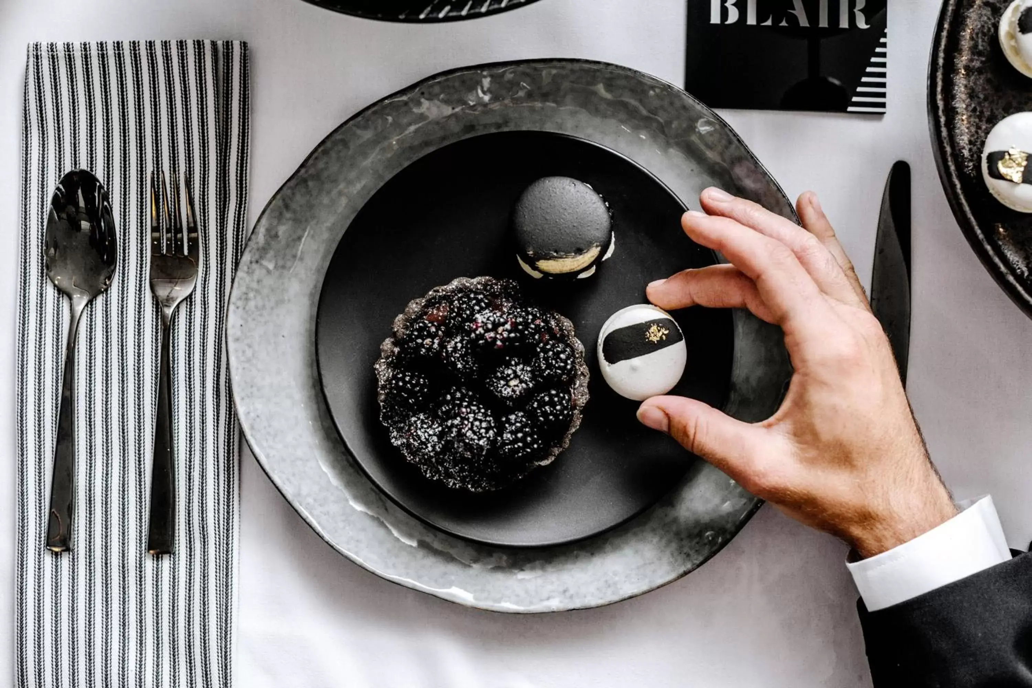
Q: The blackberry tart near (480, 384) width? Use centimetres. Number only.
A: 10
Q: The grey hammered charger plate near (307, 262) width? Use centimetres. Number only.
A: 29
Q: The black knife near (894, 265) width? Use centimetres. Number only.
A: 2
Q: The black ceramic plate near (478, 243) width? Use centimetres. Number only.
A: 22
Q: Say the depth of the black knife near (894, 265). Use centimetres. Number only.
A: 59
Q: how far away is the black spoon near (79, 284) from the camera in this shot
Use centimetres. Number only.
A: 59
